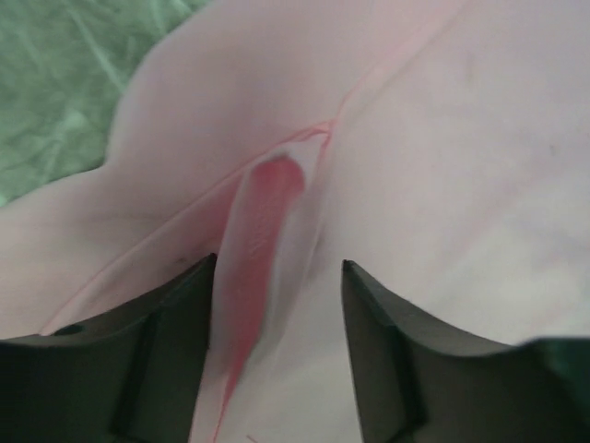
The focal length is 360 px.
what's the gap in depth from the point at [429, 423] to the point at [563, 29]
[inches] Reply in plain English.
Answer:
My estimate is 6.0 inches.
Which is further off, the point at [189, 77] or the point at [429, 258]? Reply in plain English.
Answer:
Farther: the point at [429, 258]
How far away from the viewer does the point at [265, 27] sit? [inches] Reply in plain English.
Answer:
It's about 5.9 inches away.
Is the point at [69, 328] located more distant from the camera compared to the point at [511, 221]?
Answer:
no
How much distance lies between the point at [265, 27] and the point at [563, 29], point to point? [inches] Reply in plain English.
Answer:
Best guess: 7.4 inches.
